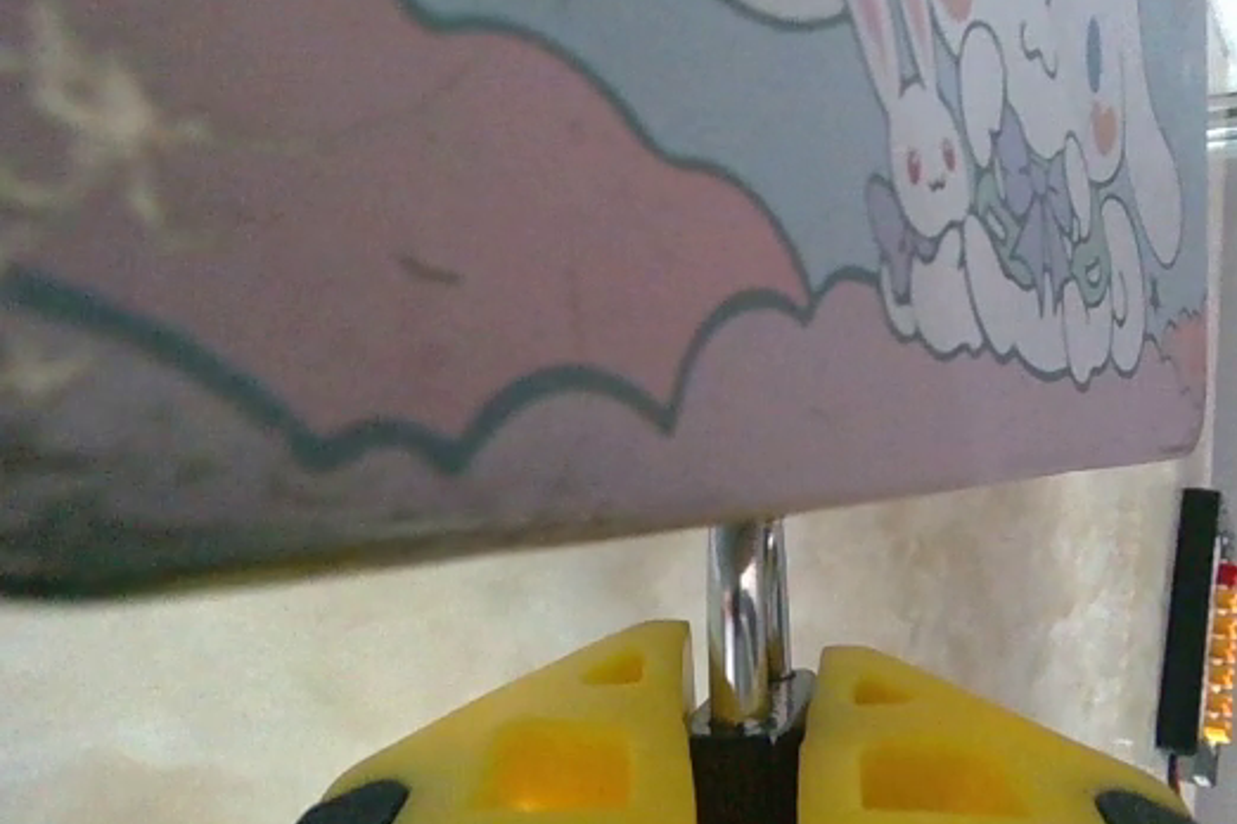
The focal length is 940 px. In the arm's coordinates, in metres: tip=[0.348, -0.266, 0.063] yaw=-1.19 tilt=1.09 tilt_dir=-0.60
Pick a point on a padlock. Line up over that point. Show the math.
Padlock: at (752, 813)
Going straight down, the gripper lands at: (432, 624)
Error right in the image ≈ -0.021 m (measured parallel to the ground, though from here the point appears right of the landing spot)
Error up in the image ≈ -0.001 m
Image right, in the arm's axes = (cos(yaw), sin(yaw)) = (cos(-1.19), sin(-1.19)) = (0.372, -0.928)
Image up, in the arm's axes = (-sin(yaw), cos(yaw)) = (0.928, 0.372)
Move = error right × image right + error up × image up = -0.021 × (0.372, -0.928) + (-0.001) × (0.928, 0.372) = (-0.009, 0.019) m
Target = tip + move = (0.348, -0.266) + (-0.009, 0.019) = (0.339, -0.247) m
Length of the move = √((-0.009)² + 0.019²) = 0.021 m
Already lined up (within 0.02 m)? 0.021 ≥ 0.02, so no
